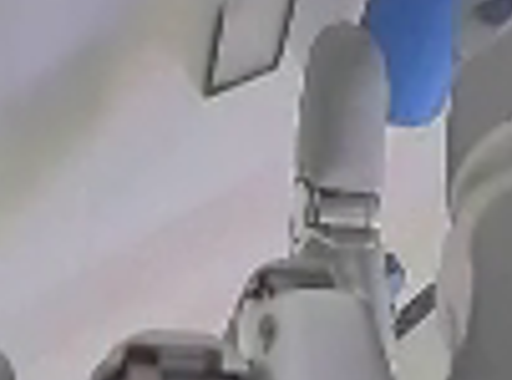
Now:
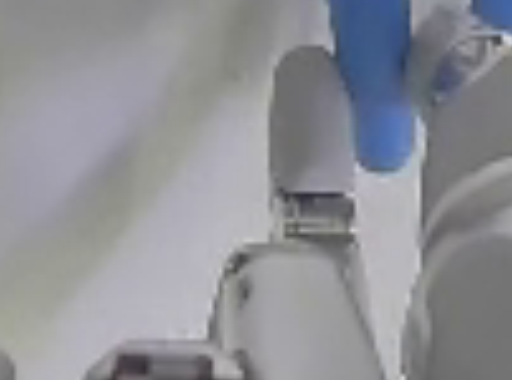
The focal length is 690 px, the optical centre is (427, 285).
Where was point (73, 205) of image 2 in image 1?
out of view
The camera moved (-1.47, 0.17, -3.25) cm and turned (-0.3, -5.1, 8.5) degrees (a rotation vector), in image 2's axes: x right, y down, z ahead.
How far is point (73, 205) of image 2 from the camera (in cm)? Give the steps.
In image 1: out of view, so can't triangulate
Estimated depth ≈ 11.5 cm
